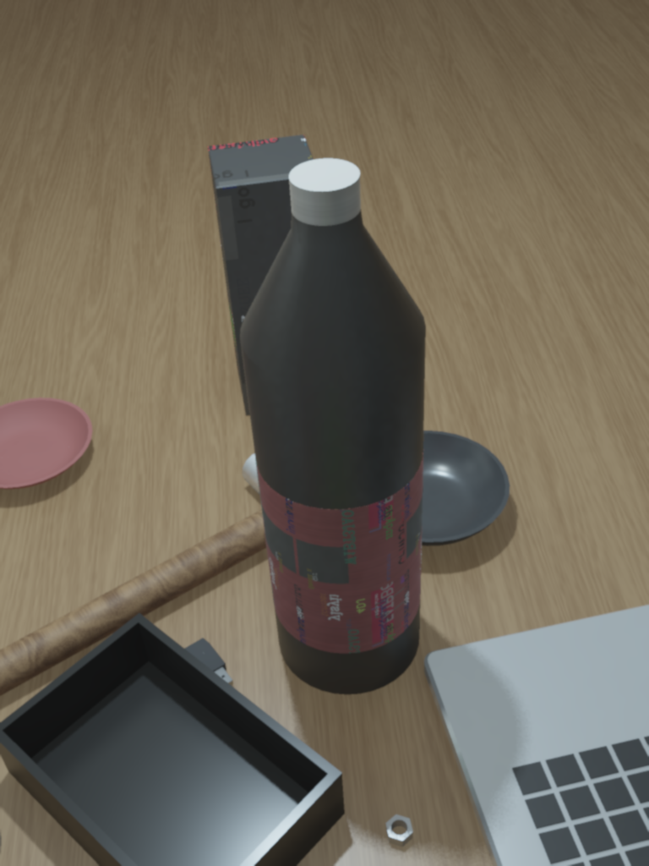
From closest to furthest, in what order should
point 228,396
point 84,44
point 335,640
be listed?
point 335,640 < point 228,396 < point 84,44

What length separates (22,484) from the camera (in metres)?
0.719

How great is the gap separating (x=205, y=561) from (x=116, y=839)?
18.1 cm

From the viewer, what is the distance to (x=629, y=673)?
0.581 metres

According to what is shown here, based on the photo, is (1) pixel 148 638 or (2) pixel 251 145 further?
(2) pixel 251 145

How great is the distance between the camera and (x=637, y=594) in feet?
2.100

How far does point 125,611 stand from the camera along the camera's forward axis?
625 millimetres

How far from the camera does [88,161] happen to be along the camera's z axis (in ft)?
3.792

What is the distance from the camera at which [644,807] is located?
519mm

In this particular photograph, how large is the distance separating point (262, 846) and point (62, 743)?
0.152 m

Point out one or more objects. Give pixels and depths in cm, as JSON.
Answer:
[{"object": "hammer", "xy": [133, 598], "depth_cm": 62.8}, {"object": "bottle", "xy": [338, 440], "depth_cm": 46.3}]

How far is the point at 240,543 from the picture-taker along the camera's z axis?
0.661m

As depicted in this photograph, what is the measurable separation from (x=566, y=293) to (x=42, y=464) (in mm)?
478

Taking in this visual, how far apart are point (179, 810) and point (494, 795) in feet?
0.553

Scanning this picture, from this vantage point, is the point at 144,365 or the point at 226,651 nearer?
the point at 226,651

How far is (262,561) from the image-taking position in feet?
2.220

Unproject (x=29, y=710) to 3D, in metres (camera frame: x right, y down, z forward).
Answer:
(-0.162, 0.152, 0.550)

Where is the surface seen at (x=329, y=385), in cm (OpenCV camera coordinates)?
(0.2, -2.1, 44.2)
